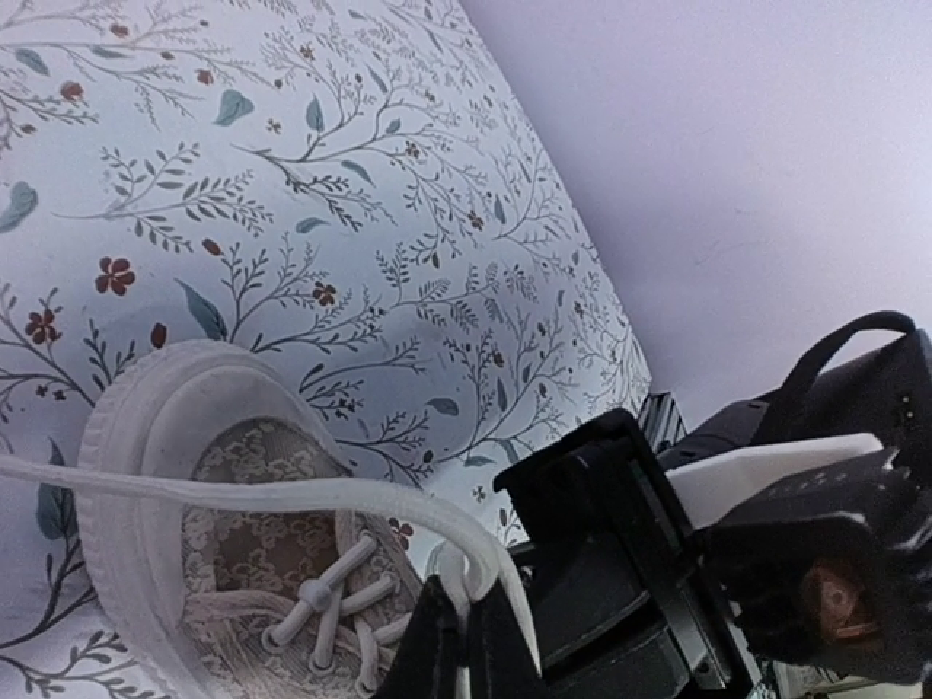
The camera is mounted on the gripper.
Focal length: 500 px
Q: What's the left-right and up-down distance between where the gripper is pointing and the shoe seen at 241,596 in cm? Reply in plain English.
A: 6.0 cm to the left and 2.3 cm down.
